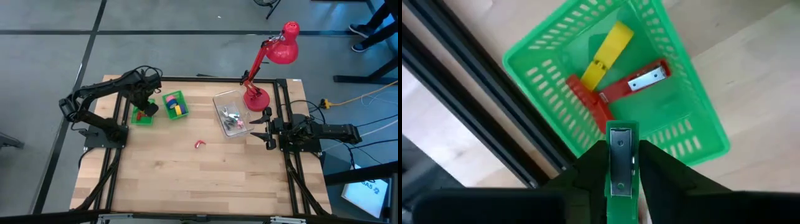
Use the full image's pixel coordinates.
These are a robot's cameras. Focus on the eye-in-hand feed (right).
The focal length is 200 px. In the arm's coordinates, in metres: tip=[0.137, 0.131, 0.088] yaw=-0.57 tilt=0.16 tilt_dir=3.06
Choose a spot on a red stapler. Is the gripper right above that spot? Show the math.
Red stapler: at (635, 84)
Spot straight below the gripper: (621, 149)
Offset right in the image ~ 0.007 m
Offset up in the image ~ 0.011 m
Image right, in the arm's axes = (cos(yaw), sin(yaw)) = (cos(-0.57), sin(-0.57)) = (0.842, -0.540)
Image up, in the arm's axes = (-sin(yaw), cos(yaw)) = (0.540, 0.842)
Move = offset right * image right + offset up * image up = 0.007 * (0.842, -0.540) + 0.011 * (0.540, 0.842) = (0.012, 0.005) m
New position = tip + move = (0.137, 0.131) + (0.012, 0.005) = (0.149, 0.136) m
Distance to move = sqrt(0.012**2 + 0.005**2) = 0.013 m
Lined up (within 0.02 m)? 0.013 < 0.02, so yes
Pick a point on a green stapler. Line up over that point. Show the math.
Green stapler: at (621, 149)
Spot straight below the gripper: (621, 149)
Offset right in the image ~ 0.001 m
Offset up in the image ~ 0.006 m
Image right, in the arm's axes = (cos(yaw), sin(yaw)) = (cos(-0.57), sin(-0.57)) = (0.842, -0.540)
Image up, in the arm's axes = (-sin(yaw), cos(yaw)) = (0.540, 0.842)
Move = offset right * image right + offset up * image up = 0.001 * (0.842, -0.540) + 0.006 * (0.540, 0.842) = (0.004, 0.005) m
New position = tip + move = (0.137, 0.131) + (0.004, 0.005) = (0.141, 0.136) m
Distance to move = sqrt(0.004**2 + 0.005**2) = 0.006 m
Lined up before the move (within 0.02 m)? 0.006 < 0.02, so yes
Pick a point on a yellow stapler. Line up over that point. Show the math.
Yellow stapler: at (604, 53)
Spot straight below the gripper: (621, 149)
Offset right in the image ~ -0.021 m
Offset up in the image ~ 0.039 m
Image right, in the arm's axes = (cos(yaw), sin(yaw)) = (cos(-0.57), sin(-0.57)) = (0.842, -0.540)
Image up, in the arm's axes = (-sin(yaw), cos(yaw)) = (0.540, 0.842)
Move = offset right * image right + offset up * image up = -0.021 * (0.842, -0.540) + 0.039 * (0.540, 0.842) = (0.003, 0.044) m
New position = tip + move = (0.137, 0.131) + (0.003, 0.044) = (0.140, 0.175) m
Distance to move = sqrt(0.003**2 + 0.044**2) = 0.044 m
Lined up before the move (within 0.02 m)? 0.044 >= 0.02, so no
